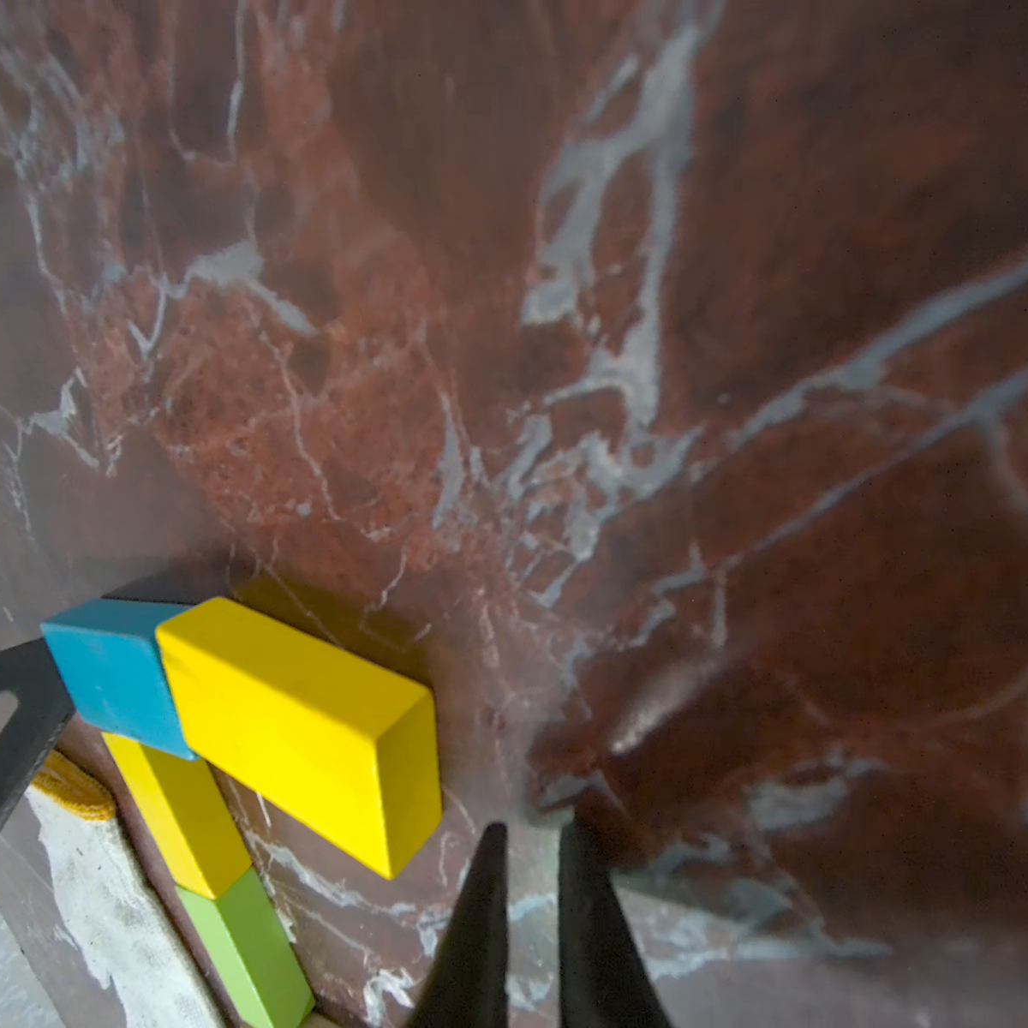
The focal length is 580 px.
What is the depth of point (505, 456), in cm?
7.8
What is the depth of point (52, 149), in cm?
10.8
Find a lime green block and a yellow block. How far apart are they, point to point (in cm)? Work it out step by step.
Lime green block: at (239, 926), depth ≈ 16.4 cm
Yellow block: at (307, 722), depth ≈ 9.8 cm
Offset in the image plane ≈ 8.9 cm
Depth offset = 16.4 − 9.8 = 6.6 cm
Distance = √(offset in the image plane² + depth offset²) = √(8.9² + 6.6²) = 11.1 cm
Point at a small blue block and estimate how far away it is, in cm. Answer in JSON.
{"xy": [102, 636], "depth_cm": 13.3}
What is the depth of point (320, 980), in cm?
17.3
